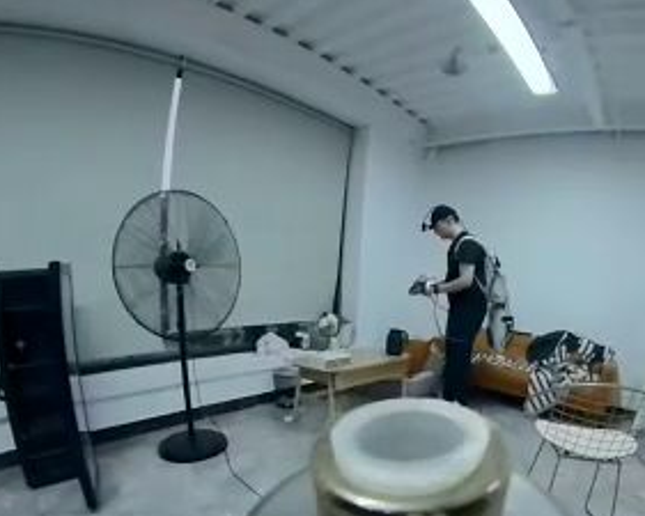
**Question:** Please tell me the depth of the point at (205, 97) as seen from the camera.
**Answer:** roughly 265cm

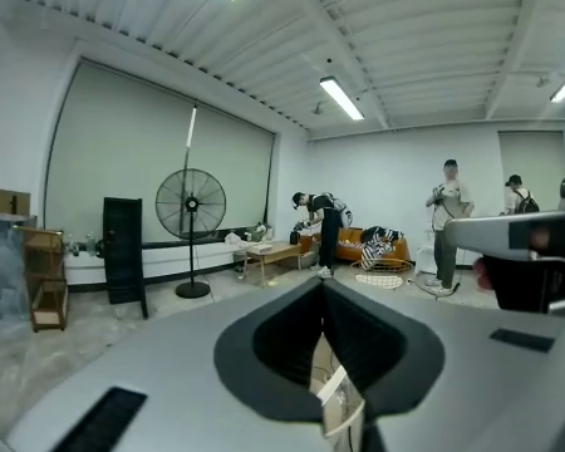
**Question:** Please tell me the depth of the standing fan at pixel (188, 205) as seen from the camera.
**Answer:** roughly 203cm

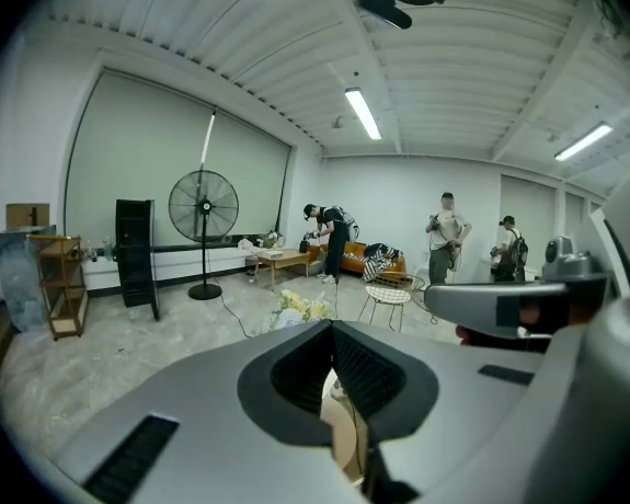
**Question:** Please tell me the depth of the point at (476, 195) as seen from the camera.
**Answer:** roughly 222cm

